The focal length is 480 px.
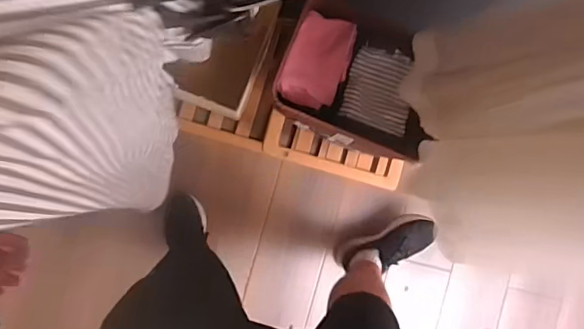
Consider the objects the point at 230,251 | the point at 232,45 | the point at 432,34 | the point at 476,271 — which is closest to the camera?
the point at 432,34

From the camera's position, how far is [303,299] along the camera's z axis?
1417 millimetres

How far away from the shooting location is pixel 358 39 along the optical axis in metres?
1.131

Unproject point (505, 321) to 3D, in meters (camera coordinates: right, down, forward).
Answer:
(0.685, 0.498, 1.534)

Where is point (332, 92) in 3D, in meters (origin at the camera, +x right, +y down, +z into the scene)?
(0.101, -0.176, 1.140)

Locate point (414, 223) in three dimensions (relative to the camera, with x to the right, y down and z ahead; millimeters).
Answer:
(333, 157, 1282)

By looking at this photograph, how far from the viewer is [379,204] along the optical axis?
4.731 ft

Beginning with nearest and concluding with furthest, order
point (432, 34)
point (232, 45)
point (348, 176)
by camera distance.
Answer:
1. point (432, 34)
2. point (232, 45)
3. point (348, 176)

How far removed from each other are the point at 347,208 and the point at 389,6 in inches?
24.08

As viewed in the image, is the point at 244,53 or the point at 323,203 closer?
the point at 244,53

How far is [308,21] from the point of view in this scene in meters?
1.112

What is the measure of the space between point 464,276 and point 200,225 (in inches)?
33.30

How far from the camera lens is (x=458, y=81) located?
70.1 centimetres

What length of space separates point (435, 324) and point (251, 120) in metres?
0.843

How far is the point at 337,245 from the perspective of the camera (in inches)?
56.26

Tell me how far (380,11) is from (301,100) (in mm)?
281

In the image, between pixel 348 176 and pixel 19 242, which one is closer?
pixel 19 242

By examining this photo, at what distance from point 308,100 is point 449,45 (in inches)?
17.20

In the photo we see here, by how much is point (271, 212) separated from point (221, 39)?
58.2cm

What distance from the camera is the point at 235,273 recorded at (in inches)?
55.31

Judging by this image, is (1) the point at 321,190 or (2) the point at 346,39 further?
(1) the point at 321,190

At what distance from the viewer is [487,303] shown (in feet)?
5.165

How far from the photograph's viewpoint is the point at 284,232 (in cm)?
142.6
